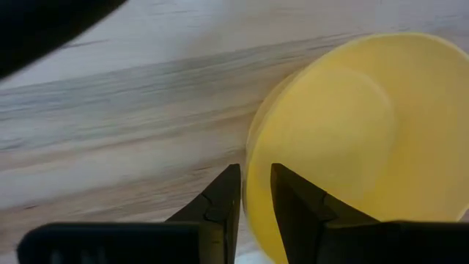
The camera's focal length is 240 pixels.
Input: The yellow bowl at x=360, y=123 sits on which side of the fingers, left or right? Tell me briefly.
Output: Measured against the claw, the yellow bowl lies right.
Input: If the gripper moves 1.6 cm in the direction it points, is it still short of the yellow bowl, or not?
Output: yes
